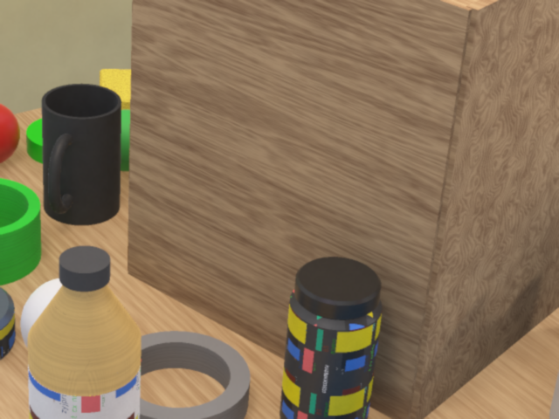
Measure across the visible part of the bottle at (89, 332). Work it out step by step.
Real span ≈ 6.6 cm
Edge pixels: (29, 332), (140, 332)
Span in the image = 140 - 29 = 111 px
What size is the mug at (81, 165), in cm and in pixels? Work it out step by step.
Real span ≈ 12.2 cm
Edge pixels: (81, 84), (81, 225)
Span in the image = 225 - 84 = 141 px
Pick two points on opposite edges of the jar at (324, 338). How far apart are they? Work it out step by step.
Real span ≈ 6.1 cm
Edge pixels: (286, 335), (376, 343)
Span in the image = sqrt((376 - 286)^2 + (343 - 335)^2) = 90 px
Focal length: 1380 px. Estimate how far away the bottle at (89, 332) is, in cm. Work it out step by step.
Distance = focal length * real span / span in the image = 1380 * 6.6 / 111 = 82.1 cm
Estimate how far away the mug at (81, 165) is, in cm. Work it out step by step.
Distance = focal length * real span / span in the image = 1380 * 12.2 / 141 = 119.4 cm
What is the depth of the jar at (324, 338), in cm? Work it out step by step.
Distance = focal length * real span / span in the image = 1380 * 6.1 / 90 = 93.5 cm
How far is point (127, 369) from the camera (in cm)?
82.8
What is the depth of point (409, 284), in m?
0.939
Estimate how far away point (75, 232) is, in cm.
118.3
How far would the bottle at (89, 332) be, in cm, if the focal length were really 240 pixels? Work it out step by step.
Distance = focal length * real span / span in the image = 240 * 6.6 / 111 = 14.3 cm
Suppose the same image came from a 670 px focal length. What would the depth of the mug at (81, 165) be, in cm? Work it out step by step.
Distance = focal length * real span / span in the image = 670 * 12.2 / 141 = 58.0 cm
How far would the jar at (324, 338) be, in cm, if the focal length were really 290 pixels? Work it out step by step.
Distance = focal length * real span / span in the image = 290 * 6.1 / 90 = 19.7 cm
